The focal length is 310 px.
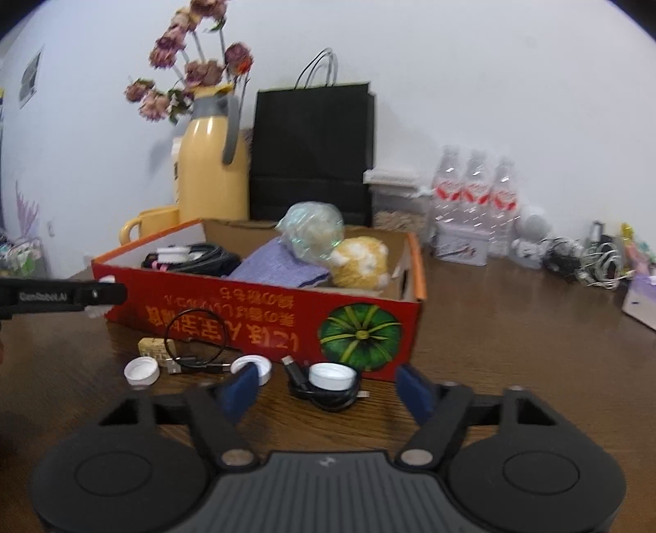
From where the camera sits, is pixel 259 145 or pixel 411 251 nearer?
pixel 411 251

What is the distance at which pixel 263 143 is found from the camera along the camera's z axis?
578mm

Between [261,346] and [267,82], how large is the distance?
686 mm

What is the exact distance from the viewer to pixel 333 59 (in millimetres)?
551

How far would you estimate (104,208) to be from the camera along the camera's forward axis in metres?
0.907

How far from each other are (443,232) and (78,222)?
4.641 ft

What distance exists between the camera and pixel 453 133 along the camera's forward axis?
55.8 centimetres

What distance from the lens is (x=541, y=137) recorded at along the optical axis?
492mm

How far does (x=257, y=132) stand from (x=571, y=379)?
67.8 cm

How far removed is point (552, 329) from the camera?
1.012ft

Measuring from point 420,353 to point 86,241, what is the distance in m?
1.389

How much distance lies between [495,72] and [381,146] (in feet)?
1.112

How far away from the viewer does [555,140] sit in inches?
18.95

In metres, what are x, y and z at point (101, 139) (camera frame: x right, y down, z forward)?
(-0.855, -0.589, 0.795)

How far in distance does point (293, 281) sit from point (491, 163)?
0.557 meters

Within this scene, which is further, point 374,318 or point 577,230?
point 577,230

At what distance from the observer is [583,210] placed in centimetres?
51.9

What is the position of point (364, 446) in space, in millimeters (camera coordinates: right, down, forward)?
(22, 92, 170)

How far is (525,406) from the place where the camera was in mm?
76

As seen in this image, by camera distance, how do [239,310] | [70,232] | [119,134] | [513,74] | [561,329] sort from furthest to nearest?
[70,232], [119,134], [513,74], [561,329], [239,310]

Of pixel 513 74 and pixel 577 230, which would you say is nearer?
pixel 513 74

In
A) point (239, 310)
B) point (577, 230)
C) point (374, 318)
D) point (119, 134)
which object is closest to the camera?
point (374, 318)

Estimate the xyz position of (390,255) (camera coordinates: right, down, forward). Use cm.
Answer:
(8.5, -5.5, 41.3)
